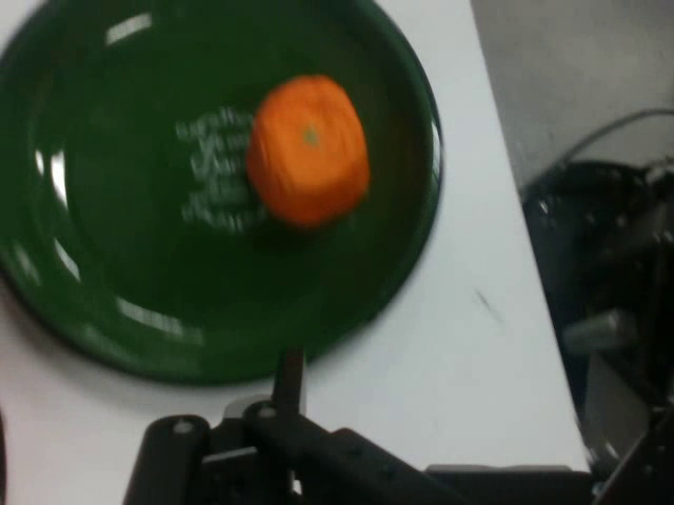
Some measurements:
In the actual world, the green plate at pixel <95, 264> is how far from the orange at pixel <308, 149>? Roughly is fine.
5 in
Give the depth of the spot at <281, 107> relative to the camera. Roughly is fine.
12 in
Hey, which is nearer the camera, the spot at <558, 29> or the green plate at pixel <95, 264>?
the green plate at pixel <95, 264>
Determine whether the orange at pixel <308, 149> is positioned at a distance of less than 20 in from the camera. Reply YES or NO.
YES
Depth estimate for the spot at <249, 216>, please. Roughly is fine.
13 in
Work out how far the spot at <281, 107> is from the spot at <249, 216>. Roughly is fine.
2 in
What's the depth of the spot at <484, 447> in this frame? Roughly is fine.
13 in
